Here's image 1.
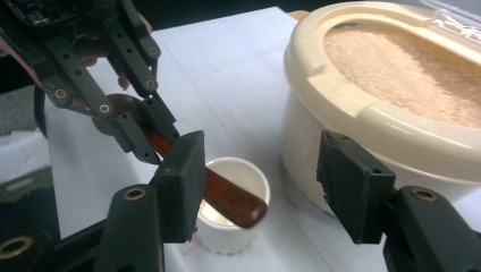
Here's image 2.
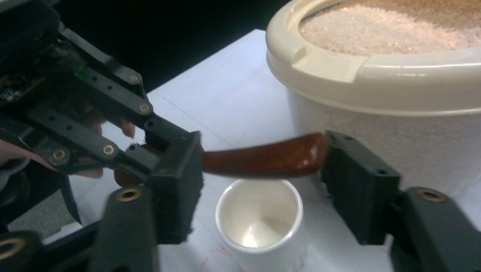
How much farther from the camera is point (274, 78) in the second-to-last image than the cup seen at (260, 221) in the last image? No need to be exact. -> 17 cm.
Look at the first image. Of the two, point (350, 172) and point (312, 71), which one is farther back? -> Point (312, 71).
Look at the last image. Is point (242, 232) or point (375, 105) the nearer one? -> Point (375, 105).
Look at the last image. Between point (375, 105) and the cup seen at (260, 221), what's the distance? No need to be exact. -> 15 cm.
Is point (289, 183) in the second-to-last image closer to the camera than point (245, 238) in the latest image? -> Nope.
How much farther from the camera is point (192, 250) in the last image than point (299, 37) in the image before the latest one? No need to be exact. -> 5 cm.
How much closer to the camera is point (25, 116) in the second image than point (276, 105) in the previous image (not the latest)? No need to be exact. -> 23 cm.
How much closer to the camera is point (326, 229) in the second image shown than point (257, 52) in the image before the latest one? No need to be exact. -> 23 cm.
